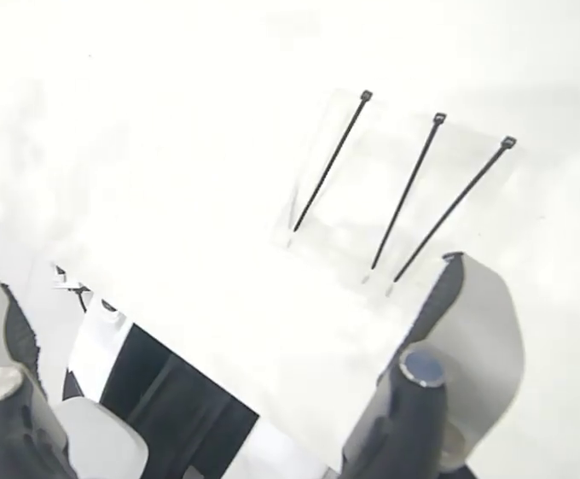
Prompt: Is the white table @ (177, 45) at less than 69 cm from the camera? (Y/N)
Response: Y

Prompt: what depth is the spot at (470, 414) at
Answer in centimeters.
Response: 8.0 cm

